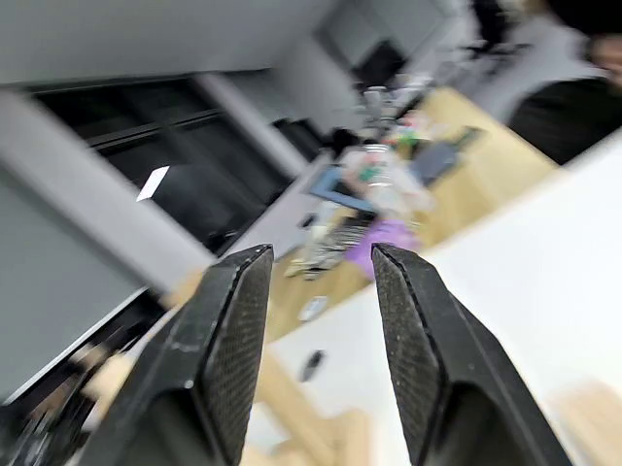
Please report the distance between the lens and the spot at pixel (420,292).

It's roughly 6.6 centimetres from the lens.

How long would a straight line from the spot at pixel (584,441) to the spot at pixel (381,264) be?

About 20.7 centimetres.

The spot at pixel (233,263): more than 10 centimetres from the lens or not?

No

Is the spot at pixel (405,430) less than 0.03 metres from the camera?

No

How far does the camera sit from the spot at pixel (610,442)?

Looks like 16.1 centimetres.

